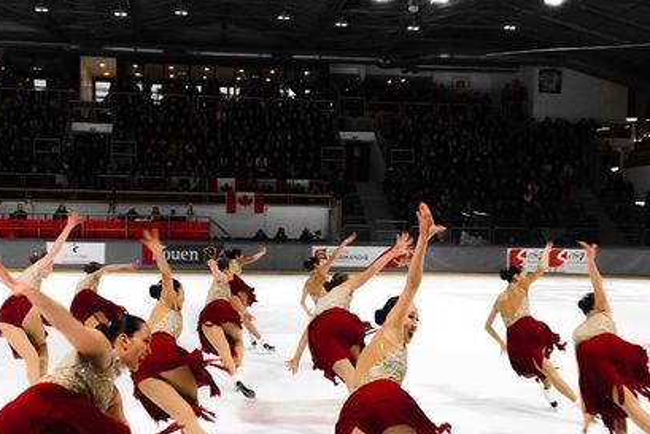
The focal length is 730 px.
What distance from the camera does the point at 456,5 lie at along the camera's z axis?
93.7 feet

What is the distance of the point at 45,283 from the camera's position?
17.4 metres

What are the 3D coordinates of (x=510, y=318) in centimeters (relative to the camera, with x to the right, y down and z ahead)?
(183, 100, 729)

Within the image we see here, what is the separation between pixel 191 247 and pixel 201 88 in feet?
49.0

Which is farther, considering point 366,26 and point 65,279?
point 366,26

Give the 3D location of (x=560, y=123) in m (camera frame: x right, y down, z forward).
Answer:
(11.07, -4.42, 34.94)

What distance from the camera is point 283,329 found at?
1170 centimetres

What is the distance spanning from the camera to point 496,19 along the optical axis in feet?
104

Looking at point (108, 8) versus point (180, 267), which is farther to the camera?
point (108, 8)

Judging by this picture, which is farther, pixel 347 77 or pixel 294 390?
pixel 347 77

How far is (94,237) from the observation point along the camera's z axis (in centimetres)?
2227

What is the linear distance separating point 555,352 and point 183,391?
23.1 feet

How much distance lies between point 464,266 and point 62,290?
12.8 meters

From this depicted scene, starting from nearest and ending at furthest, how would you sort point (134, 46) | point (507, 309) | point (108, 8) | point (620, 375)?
1. point (620, 375)
2. point (507, 309)
3. point (108, 8)
4. point (134, 46)

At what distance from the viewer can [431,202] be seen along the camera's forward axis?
29.2 meters

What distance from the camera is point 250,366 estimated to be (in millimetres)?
9020

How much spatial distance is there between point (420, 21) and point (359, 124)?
22.7 feet

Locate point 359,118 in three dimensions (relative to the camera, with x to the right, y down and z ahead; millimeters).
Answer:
(1659, -4695, 35044)

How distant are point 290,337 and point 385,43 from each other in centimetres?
2592

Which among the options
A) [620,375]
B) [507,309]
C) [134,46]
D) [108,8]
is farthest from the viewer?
[134,46]

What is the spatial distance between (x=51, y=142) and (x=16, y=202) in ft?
17.0

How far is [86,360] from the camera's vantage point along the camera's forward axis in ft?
9.68

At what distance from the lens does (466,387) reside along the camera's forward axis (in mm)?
8231
